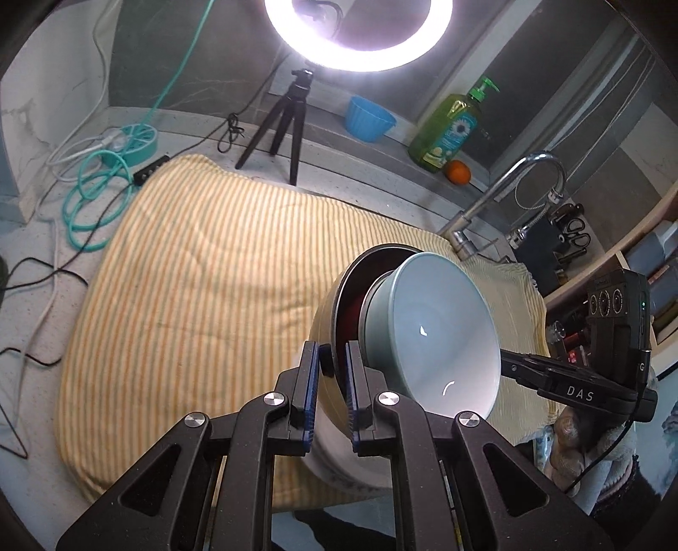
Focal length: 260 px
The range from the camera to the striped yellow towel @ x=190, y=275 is 10 inches.
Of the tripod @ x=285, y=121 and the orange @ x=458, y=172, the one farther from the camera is the orange.
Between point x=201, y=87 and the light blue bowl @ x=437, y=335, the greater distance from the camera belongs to point x=201, y=87.
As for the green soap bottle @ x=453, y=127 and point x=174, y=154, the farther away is the green soap bottle @ x=453, y=127.
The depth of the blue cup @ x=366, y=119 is 17 inches.
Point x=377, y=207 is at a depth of 21 inches.
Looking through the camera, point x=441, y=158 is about 20 inches away.
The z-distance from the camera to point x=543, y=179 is 23 inches.
